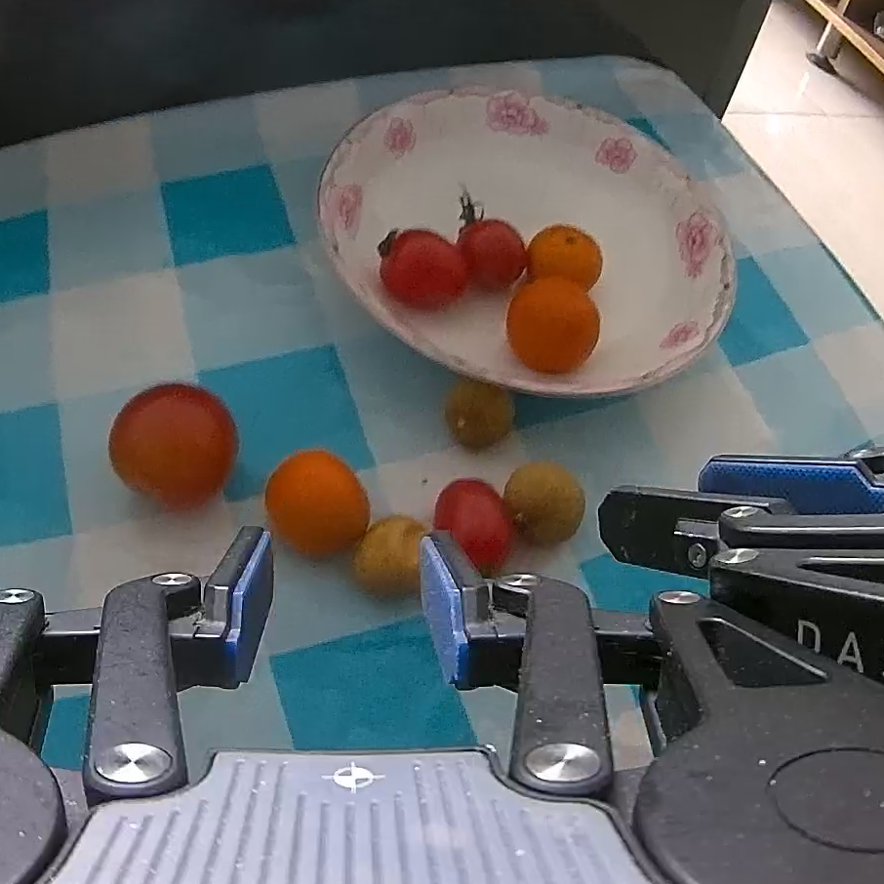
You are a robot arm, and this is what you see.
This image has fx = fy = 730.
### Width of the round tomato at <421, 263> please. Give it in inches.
1.4

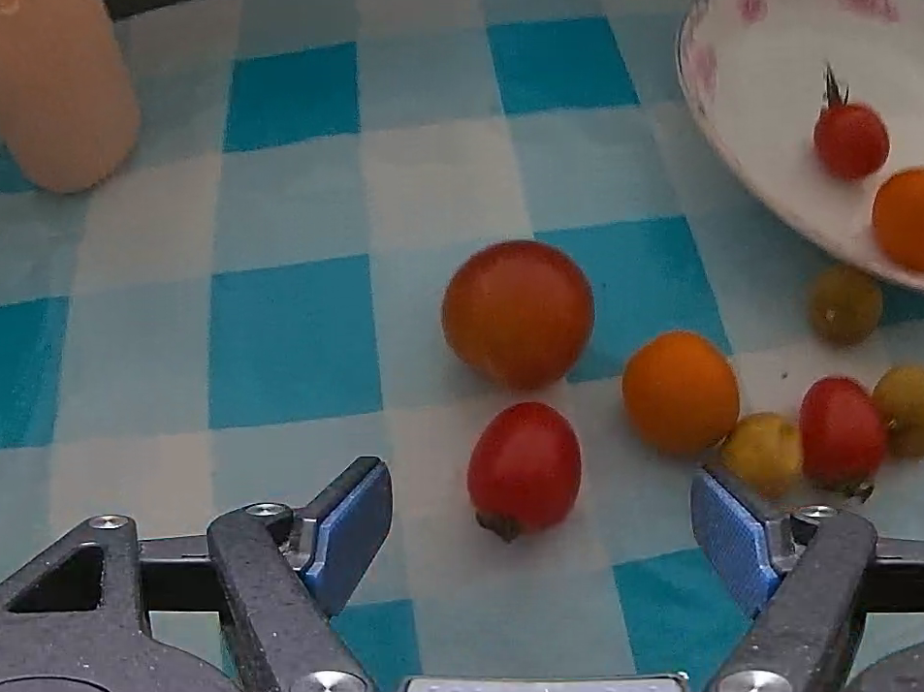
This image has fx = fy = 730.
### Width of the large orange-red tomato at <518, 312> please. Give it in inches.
1.6

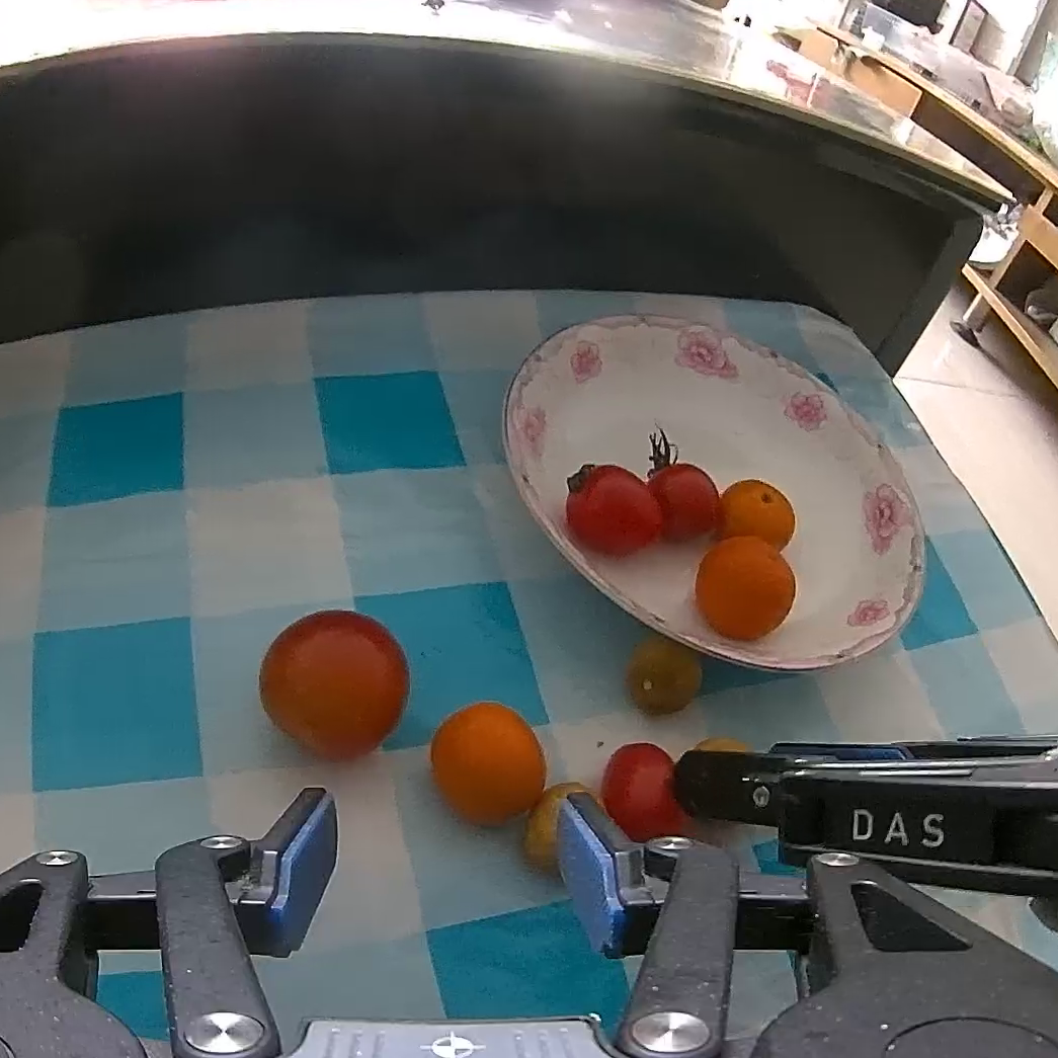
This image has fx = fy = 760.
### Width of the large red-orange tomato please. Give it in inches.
1.7

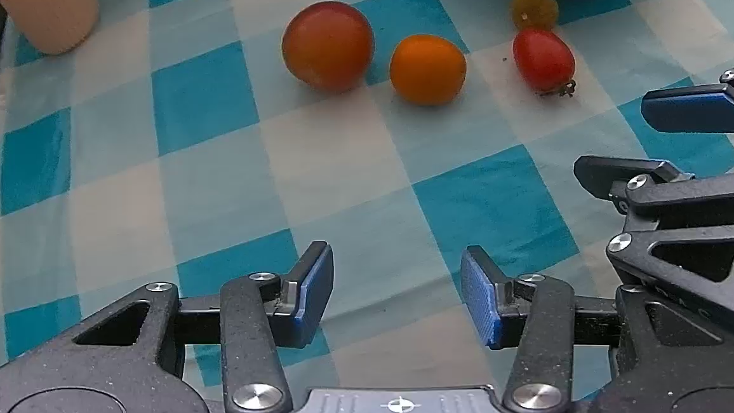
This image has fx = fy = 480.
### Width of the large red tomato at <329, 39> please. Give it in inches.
1.6

